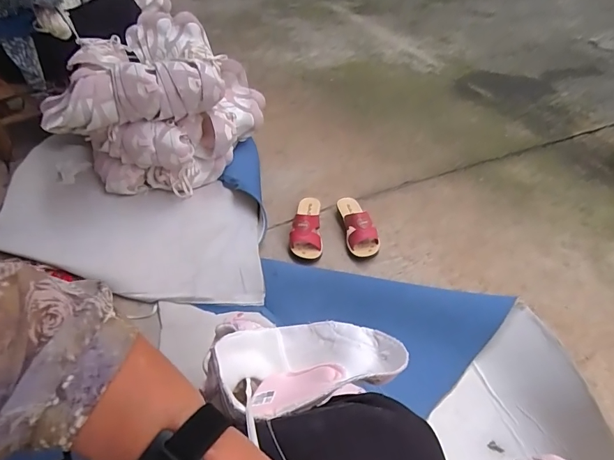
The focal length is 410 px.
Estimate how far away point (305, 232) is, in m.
1.081
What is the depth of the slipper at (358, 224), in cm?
111.8
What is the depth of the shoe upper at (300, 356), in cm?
46.9
